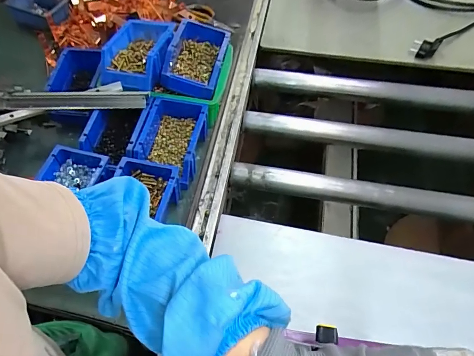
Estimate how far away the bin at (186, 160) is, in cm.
64.4
